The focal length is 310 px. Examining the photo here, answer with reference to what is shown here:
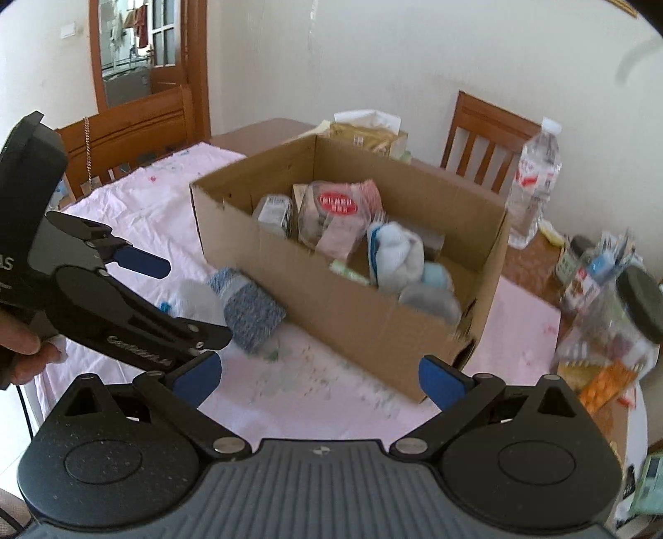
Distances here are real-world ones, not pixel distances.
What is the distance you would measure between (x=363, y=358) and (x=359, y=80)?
142.0 cm

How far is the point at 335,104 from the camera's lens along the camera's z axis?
4.528 feet

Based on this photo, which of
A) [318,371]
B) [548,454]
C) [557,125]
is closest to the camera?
[548,454]

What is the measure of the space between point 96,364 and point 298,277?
0.223m

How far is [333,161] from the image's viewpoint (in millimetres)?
412

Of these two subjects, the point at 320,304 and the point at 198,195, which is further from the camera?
the point at 198,195

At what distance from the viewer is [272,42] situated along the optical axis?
1.341 metres

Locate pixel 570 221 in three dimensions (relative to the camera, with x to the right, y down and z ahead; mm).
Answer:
(1043, -263, 952)

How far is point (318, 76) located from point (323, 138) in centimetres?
127.0

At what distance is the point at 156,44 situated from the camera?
5.558 feet

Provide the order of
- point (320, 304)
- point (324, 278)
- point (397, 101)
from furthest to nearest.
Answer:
point (397, 101) > point (320, 304) > point (324, 278)

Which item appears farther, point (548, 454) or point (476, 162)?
point (476, 162)

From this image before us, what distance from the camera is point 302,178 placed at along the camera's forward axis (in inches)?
16.98

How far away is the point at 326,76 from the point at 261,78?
49.0 cm

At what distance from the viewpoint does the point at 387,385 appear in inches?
10.14

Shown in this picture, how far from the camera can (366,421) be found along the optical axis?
23.7cm

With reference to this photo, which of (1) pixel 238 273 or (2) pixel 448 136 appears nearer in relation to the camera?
(1) pixel 238 273

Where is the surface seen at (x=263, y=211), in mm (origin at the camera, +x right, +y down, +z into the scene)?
(-61, -79, 323)

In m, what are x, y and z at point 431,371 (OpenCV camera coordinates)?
(0.045, 0.036, 0.118)

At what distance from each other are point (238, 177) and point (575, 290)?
459mm

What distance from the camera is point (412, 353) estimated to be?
210 millimetres

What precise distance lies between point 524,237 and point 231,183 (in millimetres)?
448

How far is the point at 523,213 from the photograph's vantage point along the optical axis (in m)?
0.400
